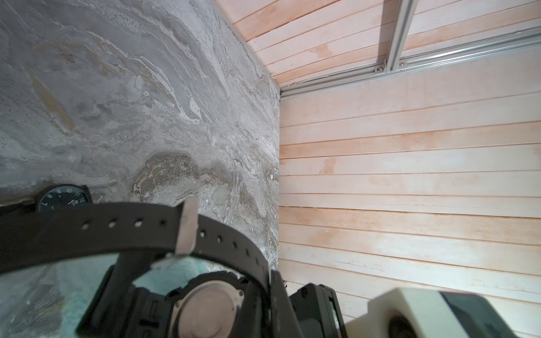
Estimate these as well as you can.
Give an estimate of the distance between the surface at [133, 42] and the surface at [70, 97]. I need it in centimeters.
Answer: 10.6
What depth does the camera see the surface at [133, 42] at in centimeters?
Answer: 24.4
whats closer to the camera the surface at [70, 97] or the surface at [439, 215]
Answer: surface at [70, 97]
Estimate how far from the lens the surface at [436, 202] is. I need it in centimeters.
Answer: 56.4
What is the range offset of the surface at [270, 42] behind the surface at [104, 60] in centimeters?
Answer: 31.6
